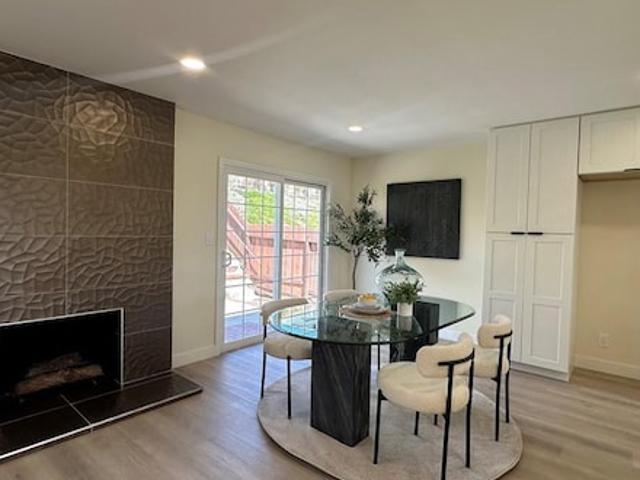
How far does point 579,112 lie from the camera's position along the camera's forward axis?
3416 millimetres

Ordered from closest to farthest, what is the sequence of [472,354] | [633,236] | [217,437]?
1. [472,354]
2. [217,437]
3. [633,236]

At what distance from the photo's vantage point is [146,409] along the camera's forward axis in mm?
2752

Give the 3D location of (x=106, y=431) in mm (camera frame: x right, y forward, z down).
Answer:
(-1399, 2468, 1254)

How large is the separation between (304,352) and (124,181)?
2014 millimetres

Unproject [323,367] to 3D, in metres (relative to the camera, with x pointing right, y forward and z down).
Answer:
(0.02, 2.51, 0.84)

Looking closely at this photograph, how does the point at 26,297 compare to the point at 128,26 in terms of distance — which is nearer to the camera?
the point at 128,26

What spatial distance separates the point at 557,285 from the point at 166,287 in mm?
3592

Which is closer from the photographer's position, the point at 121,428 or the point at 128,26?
the point at 128,26

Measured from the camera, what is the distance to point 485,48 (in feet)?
7.46

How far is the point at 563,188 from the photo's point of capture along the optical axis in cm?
355

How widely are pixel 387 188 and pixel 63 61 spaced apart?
3.78 meters

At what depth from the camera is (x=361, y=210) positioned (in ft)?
17.7

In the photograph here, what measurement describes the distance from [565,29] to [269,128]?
277 cm

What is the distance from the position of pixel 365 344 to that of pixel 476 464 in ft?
3.23

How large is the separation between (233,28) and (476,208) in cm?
346

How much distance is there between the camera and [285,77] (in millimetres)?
2742

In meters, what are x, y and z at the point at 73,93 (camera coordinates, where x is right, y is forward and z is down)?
(-1.83, 2.79, -1.08)

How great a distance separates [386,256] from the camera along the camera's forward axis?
17.3 ft

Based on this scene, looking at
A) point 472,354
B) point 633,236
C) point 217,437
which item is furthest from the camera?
point 633,236

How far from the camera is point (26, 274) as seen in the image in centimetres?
260

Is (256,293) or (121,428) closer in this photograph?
(121,428)

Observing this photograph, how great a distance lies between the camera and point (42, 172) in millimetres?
2651
